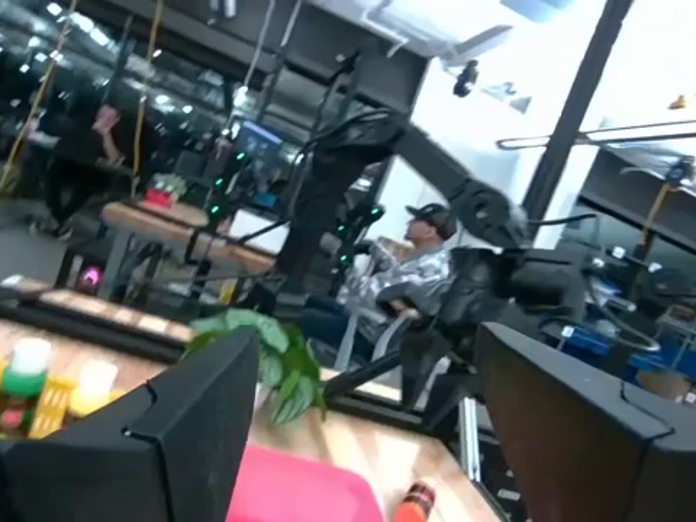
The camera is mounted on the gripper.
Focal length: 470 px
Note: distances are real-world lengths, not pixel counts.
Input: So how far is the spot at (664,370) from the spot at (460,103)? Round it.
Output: 3.6 meters
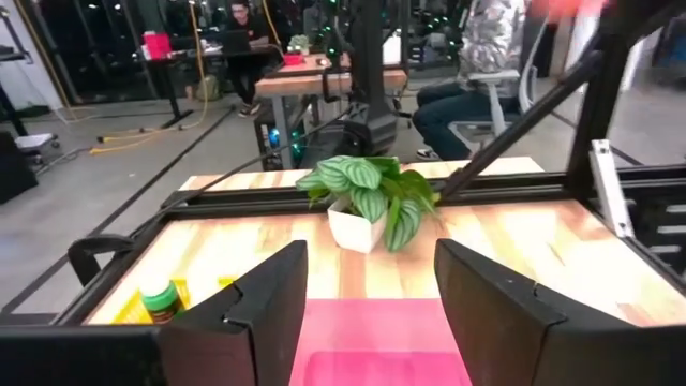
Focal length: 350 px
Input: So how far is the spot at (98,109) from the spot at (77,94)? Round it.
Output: 0.3 meters
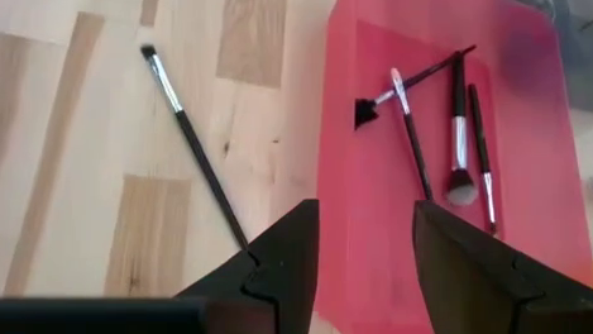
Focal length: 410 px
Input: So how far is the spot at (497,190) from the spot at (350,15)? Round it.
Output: 0.2 meters
